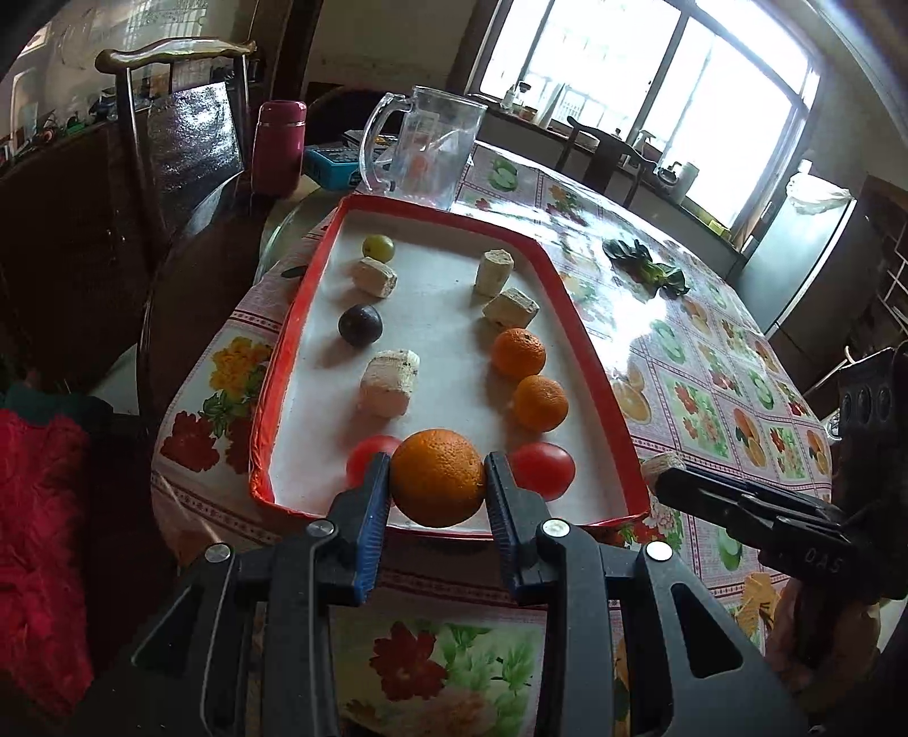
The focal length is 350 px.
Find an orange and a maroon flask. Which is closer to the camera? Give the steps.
Orange: at (437, 478), depth ≈ 10.1 cm
Maroon flask: at (280, 146), depth ≈ 34.4 cm
Depths: 10.1 < 34.4
Answer: orange
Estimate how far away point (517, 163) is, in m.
0.507
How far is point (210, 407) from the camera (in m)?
0.165
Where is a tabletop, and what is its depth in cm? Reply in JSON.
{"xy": [698, 363], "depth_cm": 36.4}
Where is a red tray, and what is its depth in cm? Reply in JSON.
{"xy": [591, 352], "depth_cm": 24.4}
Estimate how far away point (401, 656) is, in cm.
11.4
